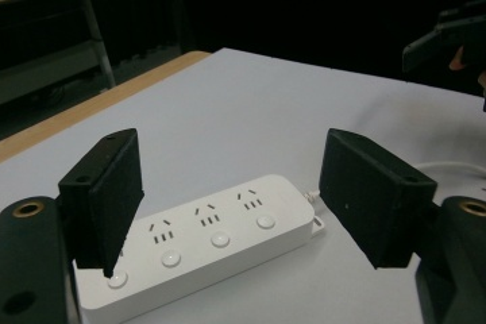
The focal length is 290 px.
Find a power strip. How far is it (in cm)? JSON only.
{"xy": [193, 245], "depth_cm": 23.8}
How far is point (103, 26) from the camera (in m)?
2.106
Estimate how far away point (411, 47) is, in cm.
29.0
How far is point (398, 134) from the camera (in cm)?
37.6
